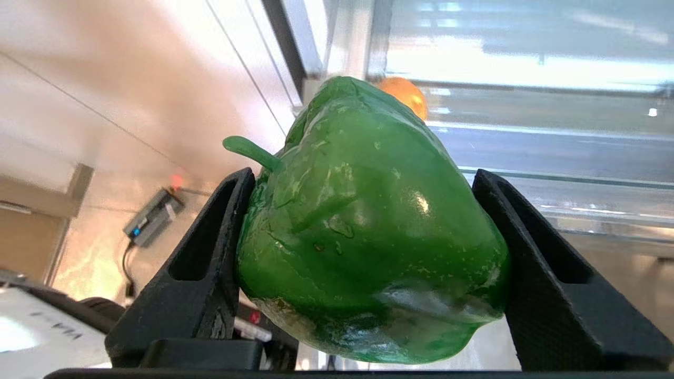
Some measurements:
is pixel (x=376, y=73) nearer to camera compared to pixel (x=136, y=284)
[A] No [B] Yes

B

What's the depth to pixel (x=563, y=111)?
[A] 85.9cm [B] 44.3cm [C] 323.2cm [D] 166.6cm

B

How far is pixel (x=454, y=70) from me, looking through this camera?
[A] 25.8cm [B] 119.3cm [C] 43.0cm [D] 71.6cm

C

How far does pixel (x=624, y=82) lie from the point of view of this shot?
[A] 41.8cm [B] 19.6cm

A

Judge whether pixel (x=523, y=101) lies more than 28cm away from the camera.
[A] No [B] Yes

B

How far does the camera sit from pixel (x=436, y=78)?
[A] 43.9cm [B] 24.3cm [C] 143.6cm [D] 79.4cm

A

